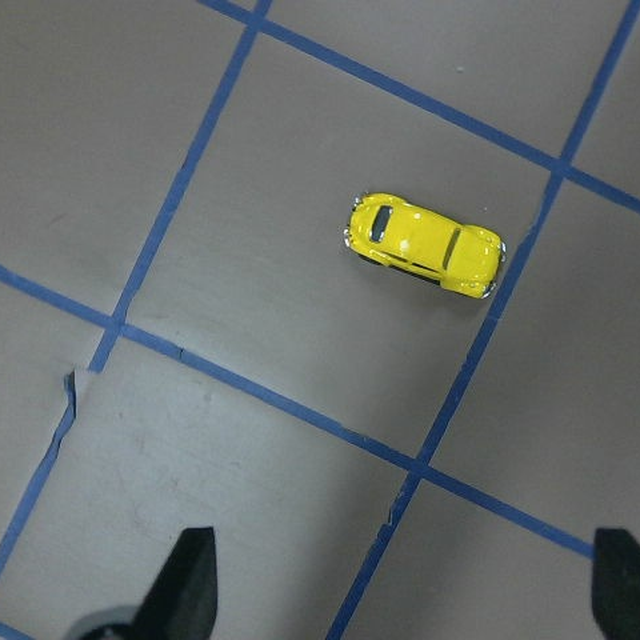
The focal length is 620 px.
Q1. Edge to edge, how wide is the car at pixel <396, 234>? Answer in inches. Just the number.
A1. 1.8

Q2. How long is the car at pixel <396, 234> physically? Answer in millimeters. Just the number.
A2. 109

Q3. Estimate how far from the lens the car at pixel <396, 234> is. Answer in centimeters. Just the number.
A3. 41.0

